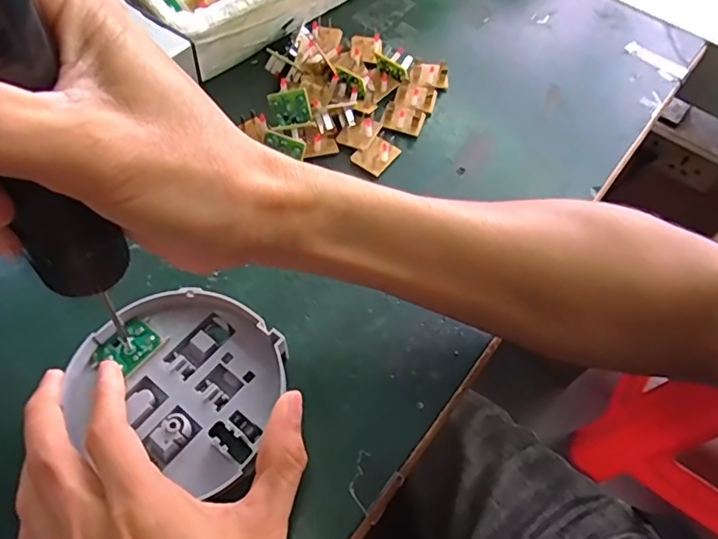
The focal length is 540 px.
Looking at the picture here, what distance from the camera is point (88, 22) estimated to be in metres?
0.149

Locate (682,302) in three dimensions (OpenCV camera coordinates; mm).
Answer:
(146, 15, 243)

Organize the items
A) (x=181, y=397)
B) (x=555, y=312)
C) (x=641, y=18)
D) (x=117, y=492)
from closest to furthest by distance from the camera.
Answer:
1. (x=117, y=492)
2. (x=555, y=312)
3. (x=181, y=397)
4. (x=641, y=18)

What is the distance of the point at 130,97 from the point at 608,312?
20.9 cm

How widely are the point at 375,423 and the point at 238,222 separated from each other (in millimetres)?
153

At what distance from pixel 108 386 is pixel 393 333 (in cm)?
15.0

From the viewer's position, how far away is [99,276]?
20.7 centimetres

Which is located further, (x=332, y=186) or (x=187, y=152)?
(x=332, y=186)

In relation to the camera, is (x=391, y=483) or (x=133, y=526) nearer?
(x=133, y=526)

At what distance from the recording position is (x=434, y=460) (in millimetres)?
512

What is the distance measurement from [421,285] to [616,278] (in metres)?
0.089

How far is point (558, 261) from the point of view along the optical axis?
0.233 metres

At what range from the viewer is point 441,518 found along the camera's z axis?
0.484m

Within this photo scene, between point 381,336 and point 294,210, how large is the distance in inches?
5.51

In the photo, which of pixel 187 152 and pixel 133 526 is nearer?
pixel 187 152

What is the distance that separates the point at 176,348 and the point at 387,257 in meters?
0.136

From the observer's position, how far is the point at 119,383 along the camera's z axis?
0.837 feet

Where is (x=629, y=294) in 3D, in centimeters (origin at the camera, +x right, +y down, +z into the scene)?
(12.1, 1.1, 23.9)

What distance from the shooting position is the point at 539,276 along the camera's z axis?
233 millimetres

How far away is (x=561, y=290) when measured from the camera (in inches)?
9.32

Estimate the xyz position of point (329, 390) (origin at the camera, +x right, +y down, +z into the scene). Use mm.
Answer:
(-16, 66, 292)

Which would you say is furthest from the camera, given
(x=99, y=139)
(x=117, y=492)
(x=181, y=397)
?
(x=181, y=397)

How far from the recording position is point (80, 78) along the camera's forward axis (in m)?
0.146
